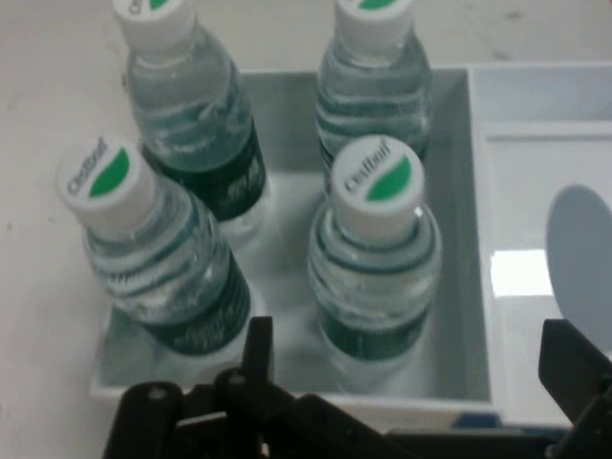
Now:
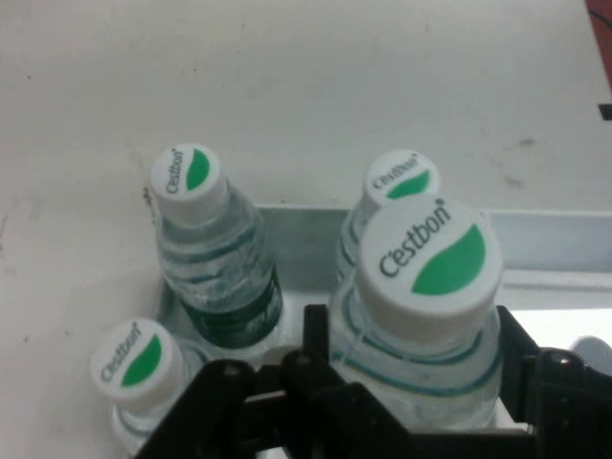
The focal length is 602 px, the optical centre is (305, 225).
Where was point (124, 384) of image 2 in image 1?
[91, 196]
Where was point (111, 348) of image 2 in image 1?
[77, 162]
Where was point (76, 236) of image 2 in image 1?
[54, 126]
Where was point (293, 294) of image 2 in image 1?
[277, 174]
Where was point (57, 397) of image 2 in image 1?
[44, 279]
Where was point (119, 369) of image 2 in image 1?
[86, 182]
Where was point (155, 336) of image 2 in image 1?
[122, 150]
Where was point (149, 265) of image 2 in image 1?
hidden
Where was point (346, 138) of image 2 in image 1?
[329, 17]
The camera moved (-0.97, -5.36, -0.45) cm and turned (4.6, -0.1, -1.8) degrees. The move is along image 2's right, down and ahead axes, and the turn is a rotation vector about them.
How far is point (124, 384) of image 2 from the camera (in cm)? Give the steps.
Same point in image 1: (91, 196)
Lens distortion: small
Corrected for the turn = (91, 196) rotated by (-4.6, 0.1, 1.8) degrees = (93, 238)
Disparity in y = 238 - 384 = -146 px
Pixels from centre = 238 - 225 = 13 px
Depth = (focal length · move down - pixels from centre · move ahead) / disparity = (602 · (-5.36) - 13 · (-0.45)) / (-146) = (-3226.72 - (-5.85)) / (-146) = -3220.87 / (-146) = 22.1 cm
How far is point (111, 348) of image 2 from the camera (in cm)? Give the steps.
Same point in image 1: (77, 162)
Lens distortion: small
Corrected for the turn = (77, 162) rotated by (-4.6, 0.1, 1.8) degrees = (81, 204)
Disparity in y = 204 - 348 = -144 px
Pixels from centre = 204 - 225 = -21 px
Depth = (focal length · move down - pixels from centre · move ahead) / disparity = (602 · (-5.36) - (-21) · (-0.45)) / (-144) = (-3226.72 - 9.45) / (-144) = -3236.17 / (-144) = 22.5 cm
